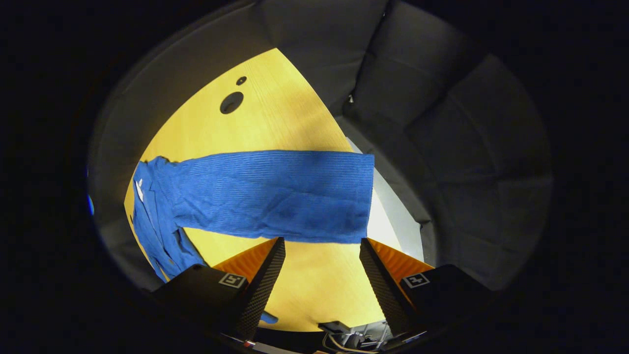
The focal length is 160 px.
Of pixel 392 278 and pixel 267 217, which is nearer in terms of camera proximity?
pixel 392 278

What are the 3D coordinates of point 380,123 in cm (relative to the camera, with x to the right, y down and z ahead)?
(30.8, -30.8, 64.7)

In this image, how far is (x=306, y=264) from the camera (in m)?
0.192

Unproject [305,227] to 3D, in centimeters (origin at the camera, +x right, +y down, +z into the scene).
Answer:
(-1.3, 6.9, 19.3)

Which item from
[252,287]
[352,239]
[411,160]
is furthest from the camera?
[411,160]

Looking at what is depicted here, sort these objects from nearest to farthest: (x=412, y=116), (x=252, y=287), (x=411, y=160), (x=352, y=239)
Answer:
(x=252, y=287)
(x=352, y=239)
(x=412, y=116)
(x=411, y=160)

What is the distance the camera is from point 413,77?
0.318 metres

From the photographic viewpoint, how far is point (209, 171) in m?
0.221

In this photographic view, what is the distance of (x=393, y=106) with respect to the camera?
0.498m

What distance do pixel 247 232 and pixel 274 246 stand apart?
11.3 centimetres

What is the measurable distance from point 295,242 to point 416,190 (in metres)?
0.866

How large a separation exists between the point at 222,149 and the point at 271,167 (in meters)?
0.102

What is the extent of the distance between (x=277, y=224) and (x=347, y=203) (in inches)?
3.87

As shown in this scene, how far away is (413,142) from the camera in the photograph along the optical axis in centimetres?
60.3

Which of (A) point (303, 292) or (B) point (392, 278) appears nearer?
(B) point (392, 278)

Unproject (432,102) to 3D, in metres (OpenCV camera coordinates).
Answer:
(0.411, -0.314, 0.365)

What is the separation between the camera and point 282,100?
207mm

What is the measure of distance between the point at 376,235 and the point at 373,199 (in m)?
0.059

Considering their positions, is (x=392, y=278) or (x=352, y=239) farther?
(x=352, y=239)

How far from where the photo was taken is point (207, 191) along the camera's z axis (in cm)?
22.1

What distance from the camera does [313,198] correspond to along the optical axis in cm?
19.4

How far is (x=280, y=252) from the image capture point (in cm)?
12.0

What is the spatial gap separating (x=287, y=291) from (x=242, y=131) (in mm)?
307
